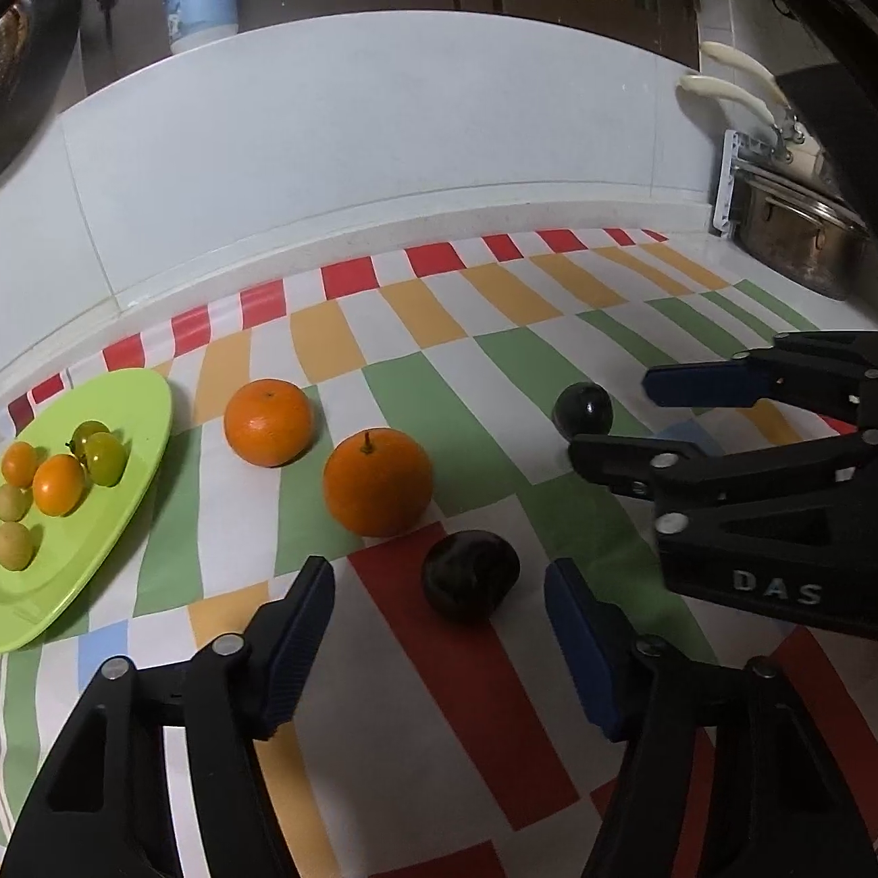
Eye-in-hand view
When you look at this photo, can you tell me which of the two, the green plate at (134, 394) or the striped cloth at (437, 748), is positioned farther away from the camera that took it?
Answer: The green plate.
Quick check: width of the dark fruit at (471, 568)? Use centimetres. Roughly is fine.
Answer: 3 cm.
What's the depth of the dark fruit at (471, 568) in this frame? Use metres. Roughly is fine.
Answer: 0.12 m.
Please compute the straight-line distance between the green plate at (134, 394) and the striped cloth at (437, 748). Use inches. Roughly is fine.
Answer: 10 in.
